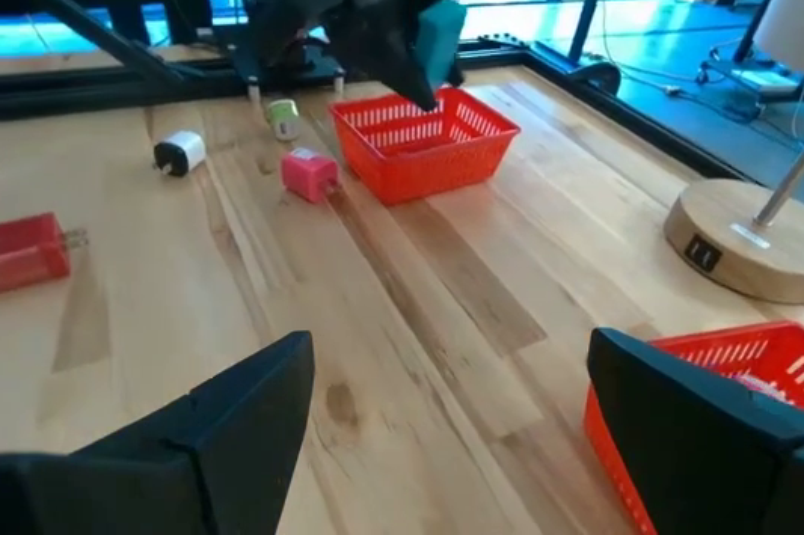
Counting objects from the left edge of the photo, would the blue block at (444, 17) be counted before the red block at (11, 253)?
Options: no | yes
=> no
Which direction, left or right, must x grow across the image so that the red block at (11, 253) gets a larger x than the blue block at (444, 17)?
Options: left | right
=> left
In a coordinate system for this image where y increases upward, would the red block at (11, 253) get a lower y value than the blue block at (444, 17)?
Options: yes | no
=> yes
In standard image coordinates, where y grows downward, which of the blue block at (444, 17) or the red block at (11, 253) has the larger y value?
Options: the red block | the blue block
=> the red block
